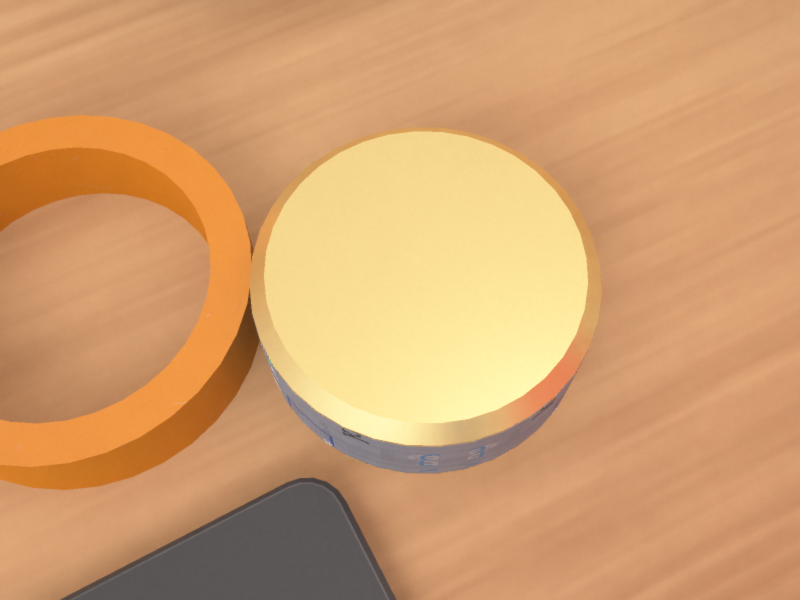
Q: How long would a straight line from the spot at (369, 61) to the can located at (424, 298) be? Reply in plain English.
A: Straight-line distance, the spot at (369, 61) to the can located at (424, 298): 0.103 metres.
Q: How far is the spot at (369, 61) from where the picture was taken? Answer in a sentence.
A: The depth of the spot at (369, 61) is 0.291 metres.
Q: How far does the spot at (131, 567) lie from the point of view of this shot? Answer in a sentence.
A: The distance from the camera to the spot at (131, 567) is 0.221 metres.
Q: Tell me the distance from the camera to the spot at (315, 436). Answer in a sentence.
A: The image puts the spot at (315, 436) at a depth of 0.242 metres.
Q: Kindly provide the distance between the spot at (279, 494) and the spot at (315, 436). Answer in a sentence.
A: The spot at (279, 494) and the spot at (315, 436) sit about 0.020 metres from each other.
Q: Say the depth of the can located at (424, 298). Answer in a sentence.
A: The range from the camera to the can located at (424, 298) is 0.220 metres.
